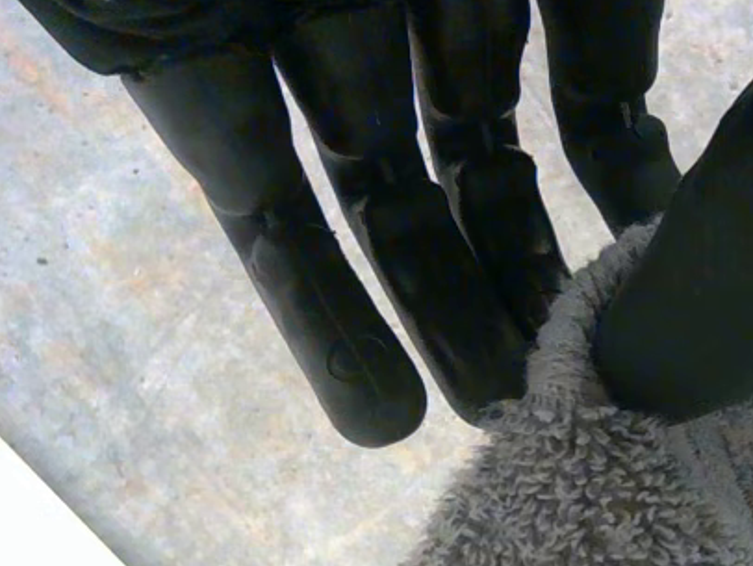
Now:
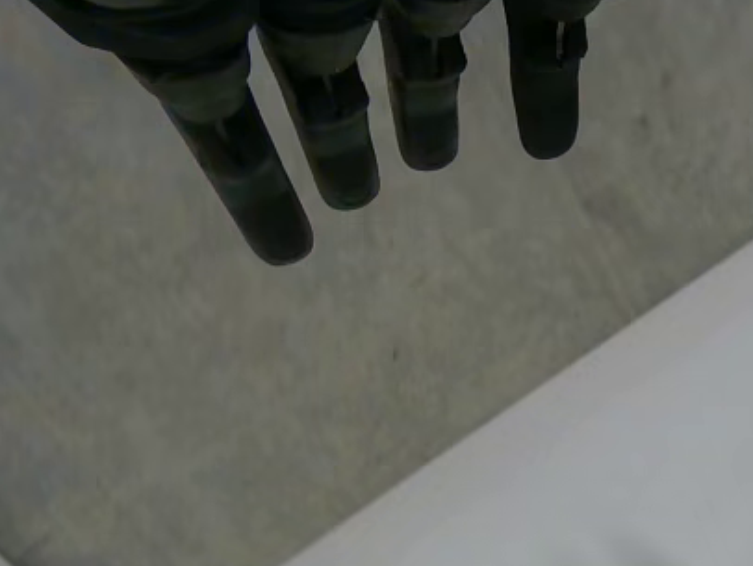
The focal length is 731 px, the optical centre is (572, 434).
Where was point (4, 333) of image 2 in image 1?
[191, 434]
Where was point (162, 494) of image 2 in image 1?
out of view
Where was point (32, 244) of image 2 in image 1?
[214, 356]
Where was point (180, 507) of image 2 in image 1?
out of view
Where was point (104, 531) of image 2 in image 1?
out of view
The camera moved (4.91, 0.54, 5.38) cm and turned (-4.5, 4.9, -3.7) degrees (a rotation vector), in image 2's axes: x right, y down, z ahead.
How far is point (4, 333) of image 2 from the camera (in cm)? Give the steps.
In image 1: (191, 434)
Lens distortion: too large to triangulate
Estimated depth ~ 56.5 cm
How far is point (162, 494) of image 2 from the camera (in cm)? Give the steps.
In image 1: out of view, so can't triangulate
Estimated depth ~ 62.5 cm
